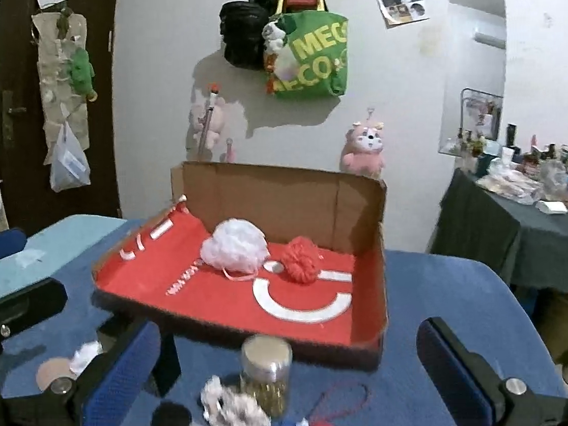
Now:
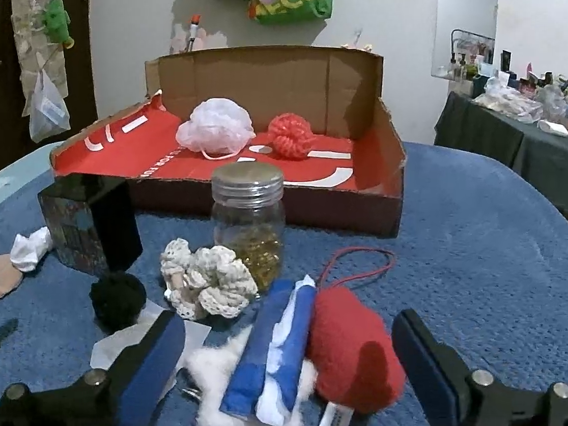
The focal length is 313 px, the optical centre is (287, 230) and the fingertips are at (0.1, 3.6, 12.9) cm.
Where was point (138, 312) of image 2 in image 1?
out of view
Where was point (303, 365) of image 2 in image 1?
out of view
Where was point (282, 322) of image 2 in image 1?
out of view
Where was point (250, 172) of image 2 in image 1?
[269, 354]
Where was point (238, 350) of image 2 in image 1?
out of view
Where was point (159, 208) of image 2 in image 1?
[191, 332]
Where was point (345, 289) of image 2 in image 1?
out of view
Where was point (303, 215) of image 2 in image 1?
[306, 354]
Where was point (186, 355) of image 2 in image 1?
out of view
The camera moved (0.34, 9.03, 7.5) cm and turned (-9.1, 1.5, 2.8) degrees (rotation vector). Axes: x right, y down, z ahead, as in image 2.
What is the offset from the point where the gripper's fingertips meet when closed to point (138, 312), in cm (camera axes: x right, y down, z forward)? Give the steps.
In image 1: out of view, so can't triangulate
Estimated depth ≈ 16.4 cm
Right of the camera ≈ -8.8 cm
Down from the camera ≈ 4.8 cm
From the fingertips = (right, down, depth) - fingertips = (-8.8, 4.8, 16.4) - (0.1, 3.6, 12.9) = (-8.9, 1.2, 3.5) cm
Between the fingers? no
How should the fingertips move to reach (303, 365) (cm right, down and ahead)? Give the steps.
In image 1: out of view, so can't triangulate
Estimated depth ≈ 13.8 cm
Right of the camera ≈ 0.7 cm
Down from the camera ≈ 6.4 cm
From the fingertips = (right, down, depth) - fingertips = (0.7, 6.4, 13.8) - (0.1, 3.6, 12.9) = (0.6, 2.8, 0.9) cm
Between the fingers? no
